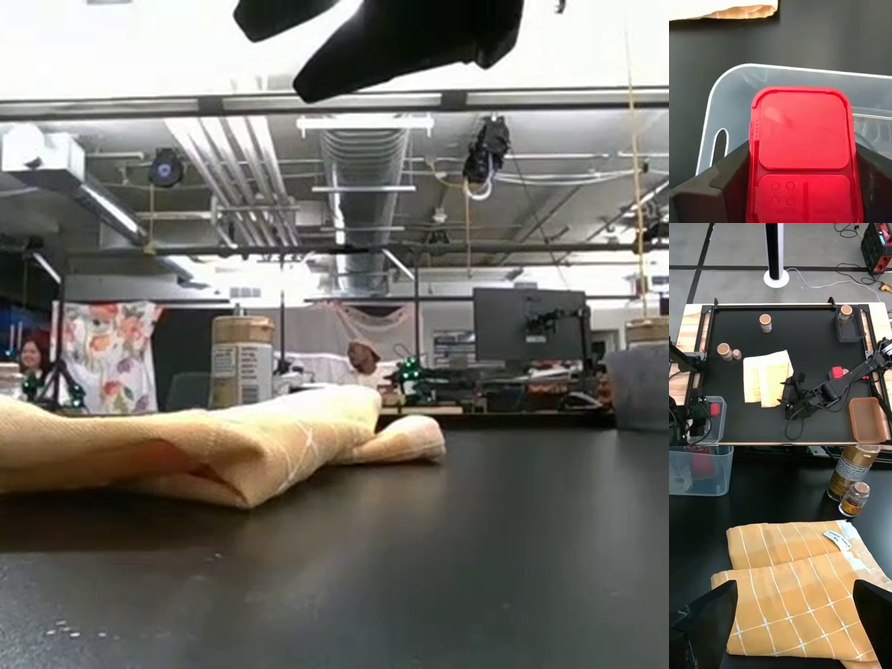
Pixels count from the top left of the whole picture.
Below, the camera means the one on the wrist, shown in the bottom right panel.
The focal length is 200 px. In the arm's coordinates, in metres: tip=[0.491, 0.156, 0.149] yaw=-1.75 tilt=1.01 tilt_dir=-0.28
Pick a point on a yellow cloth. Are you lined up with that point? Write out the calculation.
Yellow cloth: at (794, 595)
Where the gripper would land, going straight down: (771, 647)
Offset right in the picture ~ 0.029 m
Offset up in the picture ~ 0.064 m
Picture right, in the arm's axes = (cos(yaw), sin(yaw)) = (cos(-1.75), sin(-1.75)) = (-0.178, -0.984)
Picture up, in the arm's axes = (-sin(yaw), cos(yaw)) = (0.984, -0.178)
Move = offset right * picture right + offset up * picture up = 0.029 * (-0.178, -0.984) + 0.064 * (0.984, -0.178) = (0.058, -0.040) m
Goal = tip + move = (0.491, 0.156) + (0.058, -0.040) = (0.549, 0.116) m
Distance to move = sqrt(0.058**2 + (-0.040)**2) = 0.070 m
Lined up (within 0.02 m)? 0.070 >= 0.02, so no
